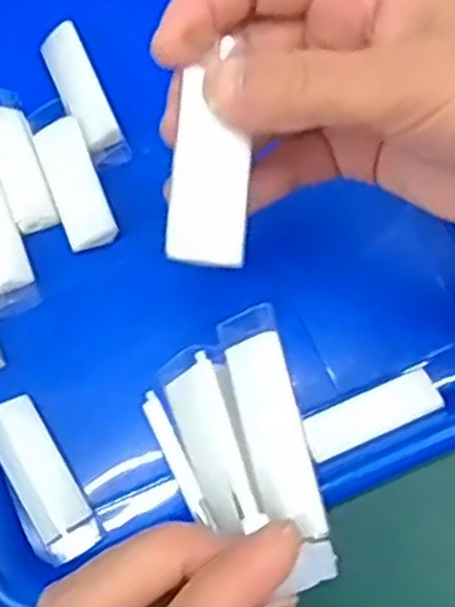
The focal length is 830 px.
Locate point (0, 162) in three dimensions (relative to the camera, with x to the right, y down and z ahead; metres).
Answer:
(-0.096, -0.060, 0.347)

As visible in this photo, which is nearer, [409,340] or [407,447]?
[407,447]

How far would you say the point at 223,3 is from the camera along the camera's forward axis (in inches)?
9.50

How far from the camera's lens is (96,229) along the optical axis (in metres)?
0.340

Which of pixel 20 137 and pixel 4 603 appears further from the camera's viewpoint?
pixel 20 137

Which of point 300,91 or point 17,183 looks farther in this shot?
point 17,183

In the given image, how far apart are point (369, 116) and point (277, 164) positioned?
0.050 m

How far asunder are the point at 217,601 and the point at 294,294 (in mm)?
200

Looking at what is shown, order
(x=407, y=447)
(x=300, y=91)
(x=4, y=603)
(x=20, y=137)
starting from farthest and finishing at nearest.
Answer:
(x=20, y=137) > (x=407, y=447) > (x=4, y=603) > (x=300, y=91)

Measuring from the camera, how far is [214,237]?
0.779ft

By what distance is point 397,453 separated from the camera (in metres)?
0.321

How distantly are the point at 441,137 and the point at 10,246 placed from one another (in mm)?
191

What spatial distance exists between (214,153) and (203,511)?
100mm

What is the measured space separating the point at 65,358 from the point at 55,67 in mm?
129

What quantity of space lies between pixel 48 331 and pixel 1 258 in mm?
36

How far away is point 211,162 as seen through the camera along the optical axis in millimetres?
237

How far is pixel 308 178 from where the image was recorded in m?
0.270

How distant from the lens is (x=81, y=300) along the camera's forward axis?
350mm

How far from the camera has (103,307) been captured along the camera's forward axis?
35.3 centimetres

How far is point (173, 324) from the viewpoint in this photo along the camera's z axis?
35.9 cm

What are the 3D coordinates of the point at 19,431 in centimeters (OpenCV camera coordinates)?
(-8.0, 4.9, 31.7)

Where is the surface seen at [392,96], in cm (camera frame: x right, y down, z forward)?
(4.3, -5.4, 21.9)

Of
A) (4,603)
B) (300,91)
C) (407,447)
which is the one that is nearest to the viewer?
(300,91)
